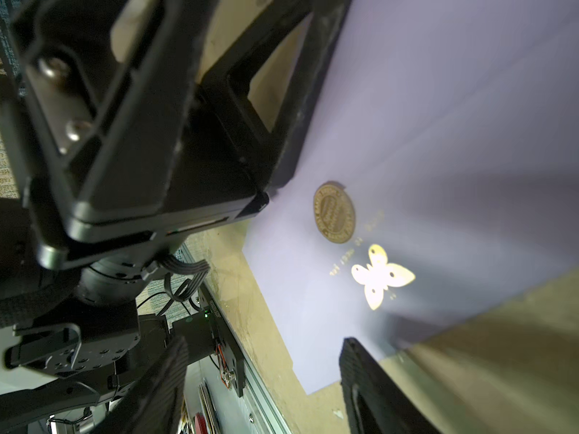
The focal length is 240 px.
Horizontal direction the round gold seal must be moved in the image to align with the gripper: left.
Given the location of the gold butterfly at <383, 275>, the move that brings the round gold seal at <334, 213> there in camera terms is 0.01 metres to the right, 0.02 metres down and 0.02 metres back.
